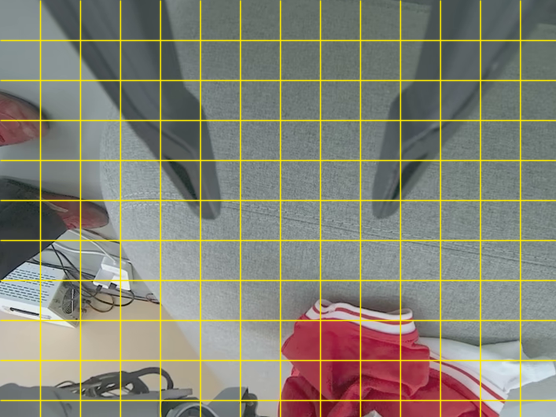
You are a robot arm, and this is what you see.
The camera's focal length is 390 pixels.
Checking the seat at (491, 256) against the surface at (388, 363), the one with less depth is the seat at (491, 256).
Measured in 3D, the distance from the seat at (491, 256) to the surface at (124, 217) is twenty-six centimetres.
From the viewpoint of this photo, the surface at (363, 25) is twenty-eight centimetres away.
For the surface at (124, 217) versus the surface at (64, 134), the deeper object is the surface at (64, 134).
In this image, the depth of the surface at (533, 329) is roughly twenty-six centimetres.
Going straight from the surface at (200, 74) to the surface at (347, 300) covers twenty centimetres.
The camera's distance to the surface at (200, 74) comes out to twenty-eight centimetres.
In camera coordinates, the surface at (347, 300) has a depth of twenty-nine centimetres.
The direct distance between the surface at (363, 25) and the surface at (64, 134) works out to sixty-six centimetres.
